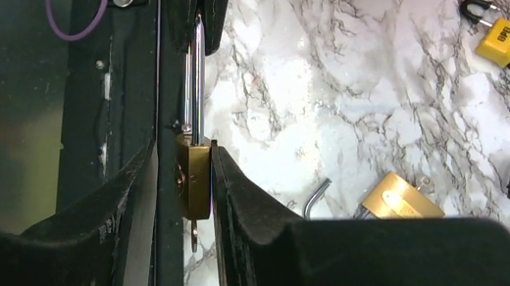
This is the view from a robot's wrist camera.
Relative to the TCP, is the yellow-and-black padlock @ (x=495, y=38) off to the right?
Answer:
yes
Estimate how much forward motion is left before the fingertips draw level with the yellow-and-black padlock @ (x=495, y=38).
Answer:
I'd say 24.7 cm.
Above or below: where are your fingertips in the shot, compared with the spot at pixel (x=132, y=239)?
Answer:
In the shot, the fingertips are above the spot at pixel (x=132, y=239).
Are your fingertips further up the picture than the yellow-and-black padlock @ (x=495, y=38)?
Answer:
No.
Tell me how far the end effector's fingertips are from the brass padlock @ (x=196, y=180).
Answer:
That's about 1.9 cm.
